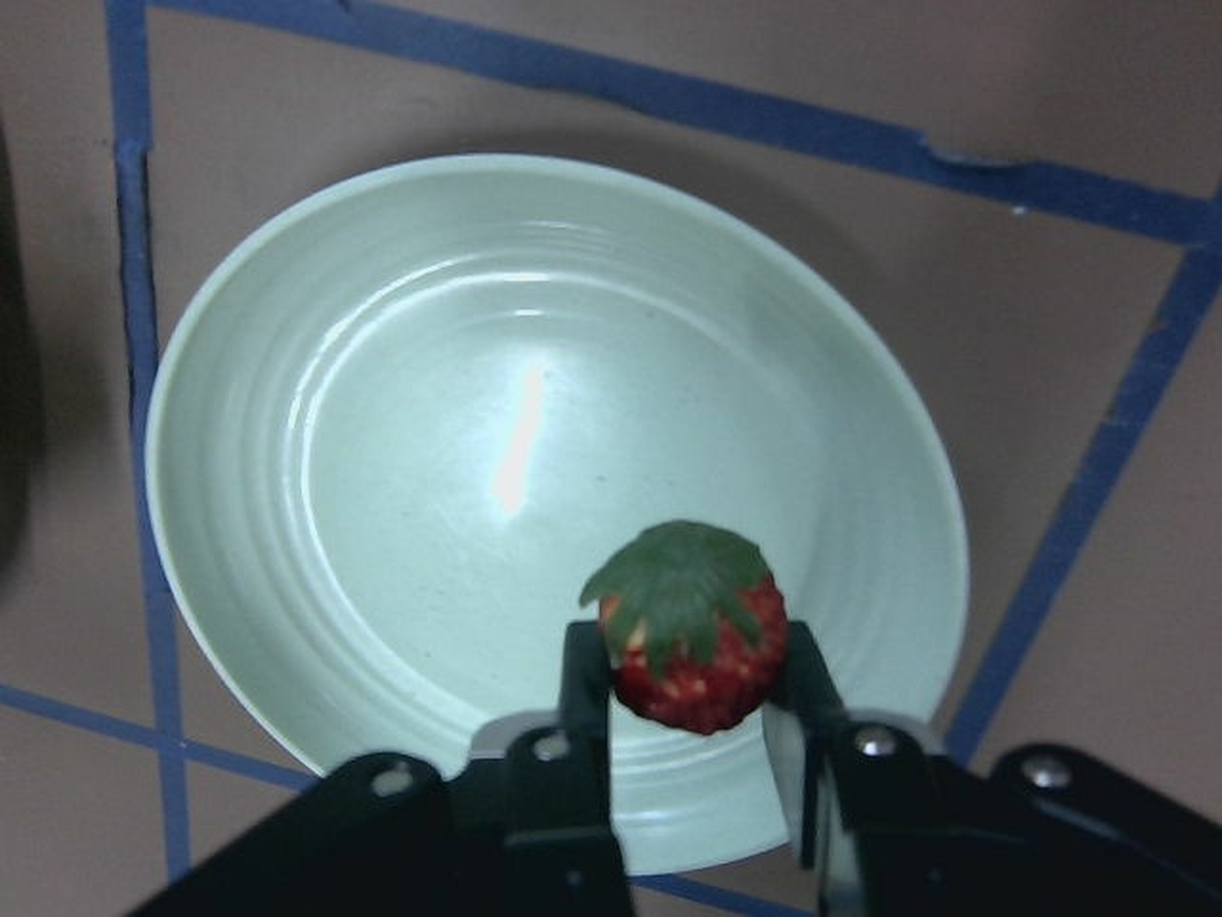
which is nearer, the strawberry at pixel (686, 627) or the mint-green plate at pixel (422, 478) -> The strawberry is nearer.
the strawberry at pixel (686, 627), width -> Just about 2.8 cm.
